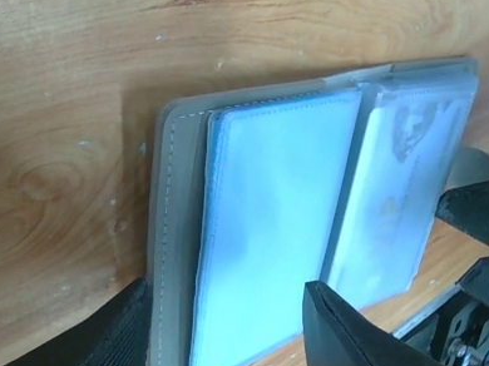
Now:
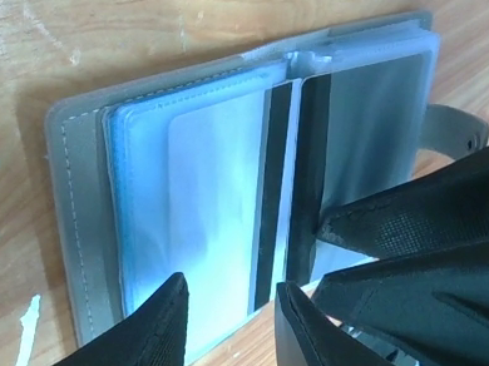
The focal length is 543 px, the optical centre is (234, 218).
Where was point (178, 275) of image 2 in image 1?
moved
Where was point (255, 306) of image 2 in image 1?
hidden
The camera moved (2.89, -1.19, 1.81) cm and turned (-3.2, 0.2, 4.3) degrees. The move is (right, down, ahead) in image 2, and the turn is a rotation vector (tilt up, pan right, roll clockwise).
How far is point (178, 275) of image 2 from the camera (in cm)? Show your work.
Same point in image 1: it moved, so can't triangulate
Depth ≈ 14.3 cm
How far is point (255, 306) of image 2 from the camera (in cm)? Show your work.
Same point in image 1: hidden, so can't triangulate
Depth ≈ 19.9 cm
